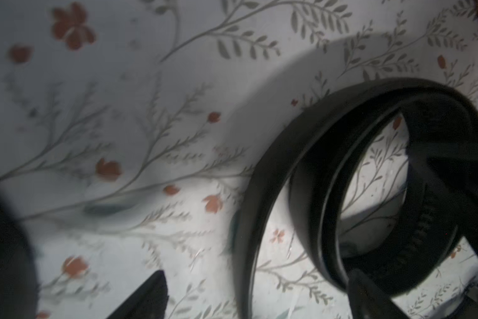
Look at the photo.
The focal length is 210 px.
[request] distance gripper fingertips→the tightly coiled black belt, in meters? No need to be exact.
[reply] 0.07 meters in a straight line.
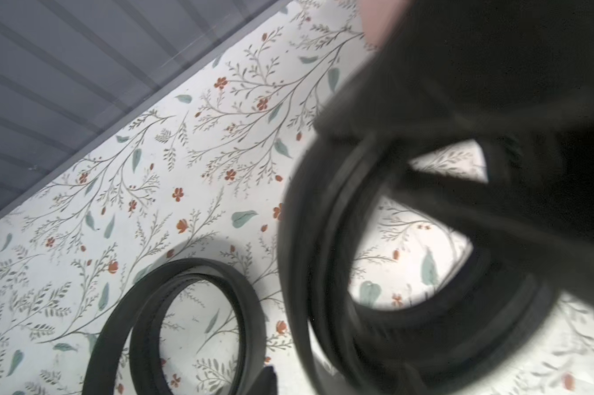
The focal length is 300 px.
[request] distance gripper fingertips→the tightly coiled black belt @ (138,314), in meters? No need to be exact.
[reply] 0.30 meters in a straight line.
